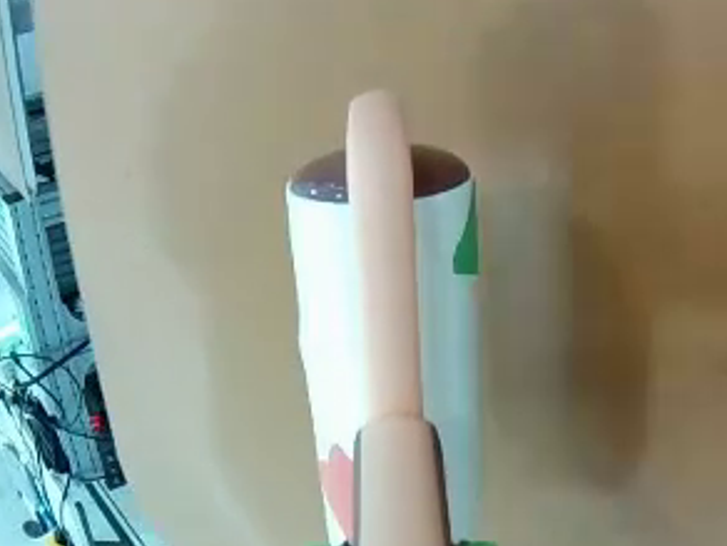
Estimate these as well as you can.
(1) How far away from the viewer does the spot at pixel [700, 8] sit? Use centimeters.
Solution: ~17.2 centimeters
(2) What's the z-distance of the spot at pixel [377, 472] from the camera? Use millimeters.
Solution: ~153 millimeters
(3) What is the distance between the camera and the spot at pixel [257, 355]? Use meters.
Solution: ~0.421 meters
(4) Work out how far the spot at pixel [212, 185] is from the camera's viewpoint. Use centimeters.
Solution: ~41.4 centimeters
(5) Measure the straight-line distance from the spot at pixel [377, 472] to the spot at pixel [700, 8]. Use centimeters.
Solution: ~11.3 centimeters
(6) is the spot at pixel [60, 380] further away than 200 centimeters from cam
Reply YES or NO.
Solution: NO
